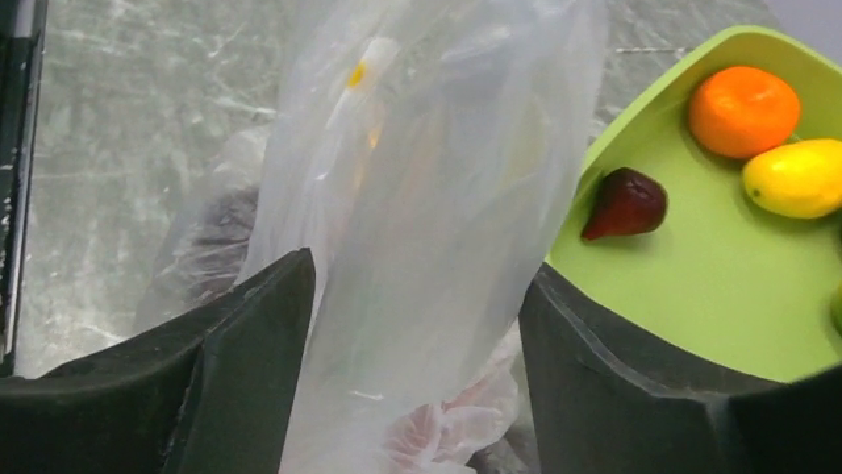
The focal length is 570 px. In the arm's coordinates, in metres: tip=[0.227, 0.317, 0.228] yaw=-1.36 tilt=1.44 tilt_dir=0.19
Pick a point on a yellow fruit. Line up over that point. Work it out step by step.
Yellow fruit: pixel (805, 178)
Where the gripper would land: (412, 267)
Offset right in the image ≈ 0.331 m
Offset up in the image ≈ 0.184 m
Image right, in the arm's axes = (cos(yaw), sin(yaw)) = (cos(-1.36), sin(-1.36)) = (0.209, -0.978)
Image up, in the arm's axes = (-sin(yaw), cos(yaw)) = (0.978, 0.209)
Move = offset right × image right + offset up × image up = 0.331 × (0.209, -0.978) + 0.184 × (0.978, 0.209) = (0.249, -0.285) m
New position = tip + move = (0.227, 0.317) + (0.249, -0.285) = (0.476, 0.032) m
Distance to move = √(0.249² + (-0.285)²) = 0.378 m
Lined up before moving (within 0.02 m)? 0.378 ≥ 0.02, so no
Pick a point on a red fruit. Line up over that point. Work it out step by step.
Red fruit: pixel (630, 202)
Where the gripper would land: (412, 267)
Offset right in the image ≈ 0.181 m
Offset up in the image ≈ 0.147 m
Image right, in the arm's axes = (cos(yaw), sin(yaw)) = (cos(-1.36), sin(-1.36)) = (0.209, -0.978)
Image up, in the arm's axes = (-sin(yaw), cos(yaw)) = (0.978, 0.209)
Move = offset right × image right + offset up × image up = 0.181 × (0.209, -0.978) + 0.147 × (0.978, 0.209) = (0.182, -0.146) m
New position = tip + move = (0.227, 0.317) + (0.182, -0.146) = (0.409, 0.171) m
Distance to move = √(0.182² + (-0.146)²) = 0.233 m
Lined up before moving (within 0.02 m)? 0.233 ≥ 0.02, so no
